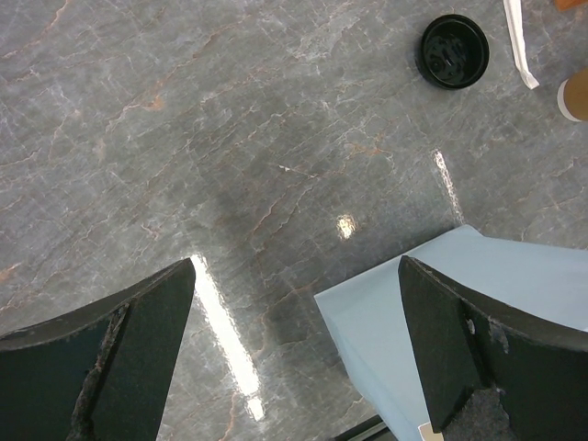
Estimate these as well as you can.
What's the depth of pixel (271, 226) in this frame (centimeters)? Number only.
41.6
From where this photo was taken, how far away is pixel (565, 129) (centimeters)? Number only.
48.7
What distance separates pixel (390, 223) from the camera (centimeters)? Number only.
44.1
Could you estimate how far pixel (513, 231) is from the camera (centimeters)? Number only.
47.0
What's the distance from my viewpoint to pixel (493, 179) (centimeters)? Number only.
46.7
Looking at this photo, what's the depth of pixel (274, 323) (centimeters)? Number only.
41.5
